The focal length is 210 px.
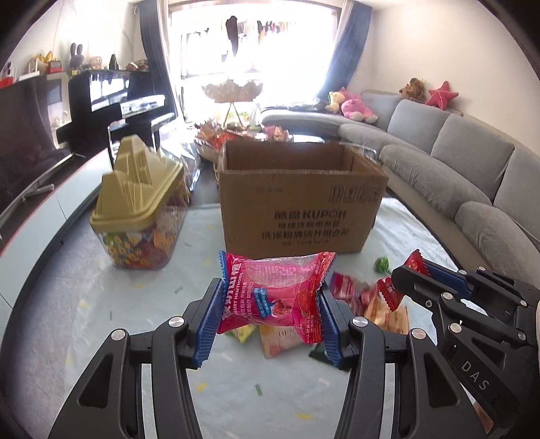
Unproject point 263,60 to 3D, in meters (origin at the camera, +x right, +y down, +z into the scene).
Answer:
(-0.081, -3.284, 3.051)

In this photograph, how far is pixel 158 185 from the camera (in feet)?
0.960

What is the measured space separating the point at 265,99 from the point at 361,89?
2.041 m

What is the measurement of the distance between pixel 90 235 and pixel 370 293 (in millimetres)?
560

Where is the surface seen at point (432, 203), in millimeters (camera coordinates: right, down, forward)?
(817, -132, 787)

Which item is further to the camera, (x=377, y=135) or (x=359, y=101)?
(x=359, y=101)

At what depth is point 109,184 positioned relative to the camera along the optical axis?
0.220 m

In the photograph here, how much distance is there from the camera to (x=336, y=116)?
6.312 feet

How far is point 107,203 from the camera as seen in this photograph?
229 mm

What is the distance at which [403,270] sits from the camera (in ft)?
0.395

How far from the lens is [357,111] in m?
1.898

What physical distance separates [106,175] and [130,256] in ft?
0.426

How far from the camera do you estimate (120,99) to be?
146.1 centimetres

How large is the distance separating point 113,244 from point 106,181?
0.100m

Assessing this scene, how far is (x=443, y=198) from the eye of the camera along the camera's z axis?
701mm

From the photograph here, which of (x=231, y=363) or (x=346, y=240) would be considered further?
(x=346, y=240)

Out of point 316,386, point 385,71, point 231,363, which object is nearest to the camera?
point 316,386

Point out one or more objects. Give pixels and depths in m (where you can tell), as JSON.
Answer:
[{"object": "gold lid", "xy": [141, 202], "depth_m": 0.247}, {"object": "red packet", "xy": [393, 290], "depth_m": 0.136}, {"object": "grey sofa", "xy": [473, 162]}, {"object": "pink hawthorn snack packet", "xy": [273, 295], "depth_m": 0.103}, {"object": "open cardboard box", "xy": [300, 206], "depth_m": 0.262}]
